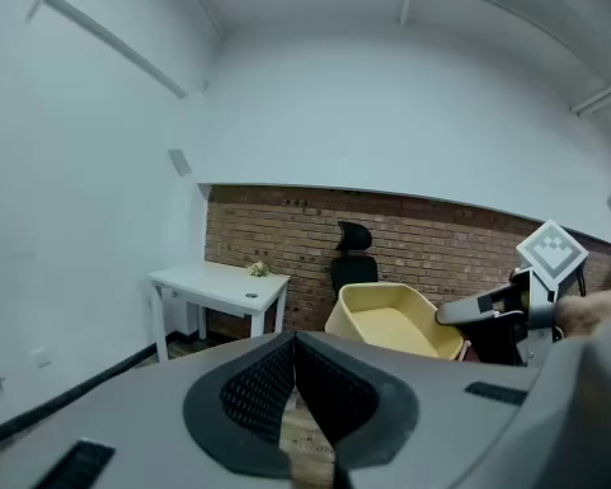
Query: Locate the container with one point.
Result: (391, 323)
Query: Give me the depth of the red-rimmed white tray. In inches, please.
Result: Not visible.
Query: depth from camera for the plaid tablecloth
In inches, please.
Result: No plaid tablecloth in this image.
